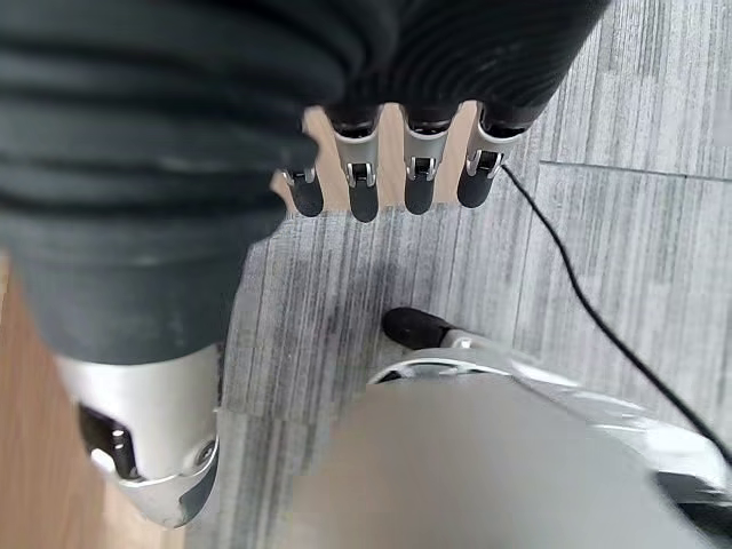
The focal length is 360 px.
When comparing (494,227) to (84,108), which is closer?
(84,108)

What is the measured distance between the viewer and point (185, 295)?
6.1 cm

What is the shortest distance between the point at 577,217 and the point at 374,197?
46.7 cm

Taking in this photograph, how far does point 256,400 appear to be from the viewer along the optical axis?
567 millimetres

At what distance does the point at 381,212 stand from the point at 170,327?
51.2cm

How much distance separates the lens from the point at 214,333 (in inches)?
2.80

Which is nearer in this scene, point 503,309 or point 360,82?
point 360,82

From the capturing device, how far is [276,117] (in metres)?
0.06

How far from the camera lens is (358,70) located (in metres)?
0.07

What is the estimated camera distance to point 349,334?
554mm

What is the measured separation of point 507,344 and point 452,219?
0.669 ft

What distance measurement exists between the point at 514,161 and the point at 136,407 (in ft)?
1.93

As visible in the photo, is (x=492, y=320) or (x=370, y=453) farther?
(x=492, y=320)

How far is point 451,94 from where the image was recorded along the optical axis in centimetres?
8.2

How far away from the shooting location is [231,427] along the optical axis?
22.43 inches

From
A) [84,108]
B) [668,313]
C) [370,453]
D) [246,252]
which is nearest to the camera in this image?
[84,108]

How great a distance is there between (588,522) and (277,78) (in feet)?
0.38

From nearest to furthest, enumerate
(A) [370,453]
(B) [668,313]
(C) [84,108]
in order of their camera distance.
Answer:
1. (C) [84,108]
2. (A) [370,453]
3. (B) [668,313]

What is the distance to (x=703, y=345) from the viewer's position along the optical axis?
499mm

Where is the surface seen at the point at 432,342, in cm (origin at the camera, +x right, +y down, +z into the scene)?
(11.0, 6.6, 46.3)

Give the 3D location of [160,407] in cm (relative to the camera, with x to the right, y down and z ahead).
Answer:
(-3.7, 2.3, 7.1)

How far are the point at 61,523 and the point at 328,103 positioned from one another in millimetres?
708

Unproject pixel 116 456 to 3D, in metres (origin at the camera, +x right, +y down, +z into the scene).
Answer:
(-0.047, 0.034, 0.073)
